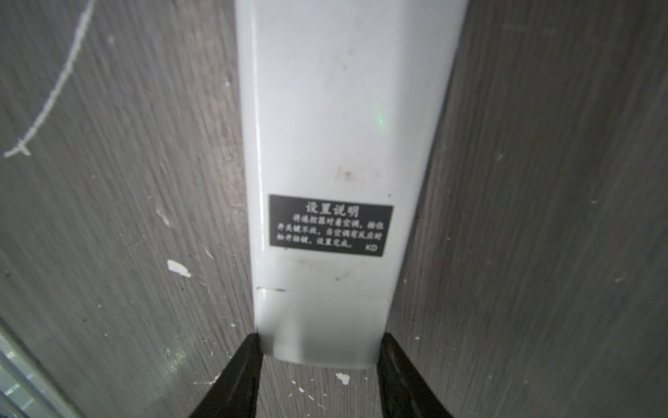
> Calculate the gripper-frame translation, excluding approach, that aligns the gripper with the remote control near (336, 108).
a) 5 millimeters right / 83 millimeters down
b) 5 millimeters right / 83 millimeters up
b
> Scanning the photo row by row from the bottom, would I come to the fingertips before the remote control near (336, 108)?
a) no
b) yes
b
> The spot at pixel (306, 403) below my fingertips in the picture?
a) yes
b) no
a
